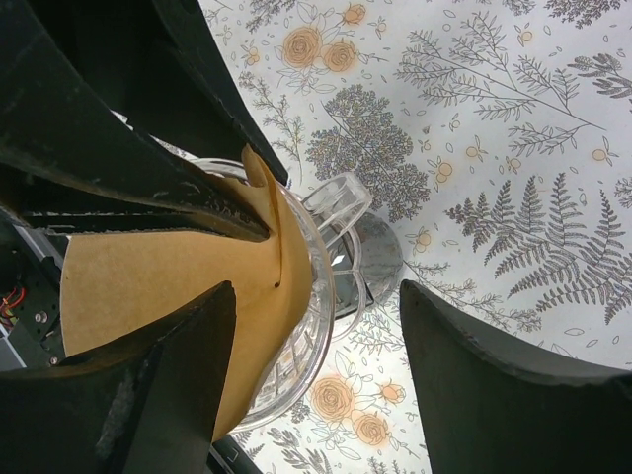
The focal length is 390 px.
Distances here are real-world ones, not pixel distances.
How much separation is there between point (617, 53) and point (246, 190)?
1.014 ft

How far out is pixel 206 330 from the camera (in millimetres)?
111

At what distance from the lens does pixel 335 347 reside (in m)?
0.348

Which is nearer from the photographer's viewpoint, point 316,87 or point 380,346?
point 380,346

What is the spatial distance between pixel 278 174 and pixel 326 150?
21.0 centimetres

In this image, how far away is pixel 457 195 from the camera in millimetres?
315

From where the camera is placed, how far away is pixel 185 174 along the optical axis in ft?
0.351

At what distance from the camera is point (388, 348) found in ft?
1.089

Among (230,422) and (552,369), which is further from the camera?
(230,422)

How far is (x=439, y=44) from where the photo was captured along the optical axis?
0.322 meters

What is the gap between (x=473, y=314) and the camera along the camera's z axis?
31.0cm

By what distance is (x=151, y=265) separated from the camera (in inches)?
6.03

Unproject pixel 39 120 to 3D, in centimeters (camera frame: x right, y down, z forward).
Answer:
(-4.6, -2.0, 6.2)

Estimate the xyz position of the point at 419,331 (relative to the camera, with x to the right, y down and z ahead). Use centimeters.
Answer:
(3.1, 2.8, 12.0)

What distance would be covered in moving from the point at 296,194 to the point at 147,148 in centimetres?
27.1

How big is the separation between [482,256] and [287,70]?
245mm

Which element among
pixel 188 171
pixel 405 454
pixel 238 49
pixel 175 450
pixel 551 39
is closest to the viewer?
pixel 175 450

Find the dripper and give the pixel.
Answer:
[296, 332]
